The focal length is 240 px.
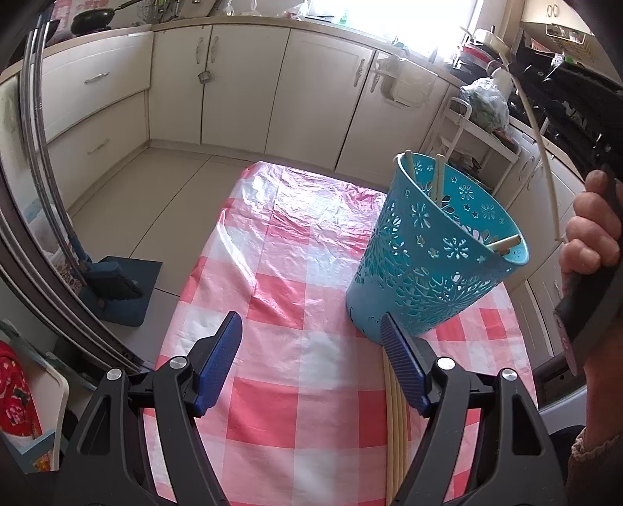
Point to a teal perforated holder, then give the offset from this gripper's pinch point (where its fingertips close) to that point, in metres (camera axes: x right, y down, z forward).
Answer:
(432,249), offset (0.076, -0.037, 0.004)

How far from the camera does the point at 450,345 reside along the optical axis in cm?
24.3

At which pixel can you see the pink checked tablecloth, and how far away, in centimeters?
(296, 273), 26.4 centimeters

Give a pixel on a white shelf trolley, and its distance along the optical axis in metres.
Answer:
(471, 129), 0.671 metres

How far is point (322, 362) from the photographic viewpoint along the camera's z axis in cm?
20.2

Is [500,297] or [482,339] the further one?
[500,297]

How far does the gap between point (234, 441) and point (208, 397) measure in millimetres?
120

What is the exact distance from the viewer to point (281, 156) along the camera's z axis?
115.6 centimetres

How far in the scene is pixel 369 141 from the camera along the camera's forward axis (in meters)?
1.034

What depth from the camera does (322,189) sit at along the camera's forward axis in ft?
1.267

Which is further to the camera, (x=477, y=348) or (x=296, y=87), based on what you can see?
(x=296, y=87)

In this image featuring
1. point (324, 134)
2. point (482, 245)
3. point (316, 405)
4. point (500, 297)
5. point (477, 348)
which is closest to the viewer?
point (482, 245)

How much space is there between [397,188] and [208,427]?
22.6 cm

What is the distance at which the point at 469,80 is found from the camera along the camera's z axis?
88.9 centimetres

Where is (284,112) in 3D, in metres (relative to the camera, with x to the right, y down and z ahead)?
(-0.118, -0.654, 0.974)

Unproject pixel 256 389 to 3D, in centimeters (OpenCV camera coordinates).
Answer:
(-4.4, 11.2, 17.0)

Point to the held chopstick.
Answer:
(541,156)

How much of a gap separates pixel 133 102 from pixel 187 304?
1.267m

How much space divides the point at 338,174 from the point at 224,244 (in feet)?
3.451

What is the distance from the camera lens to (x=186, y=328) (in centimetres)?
18.6

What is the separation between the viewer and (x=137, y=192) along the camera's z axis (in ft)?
2.859
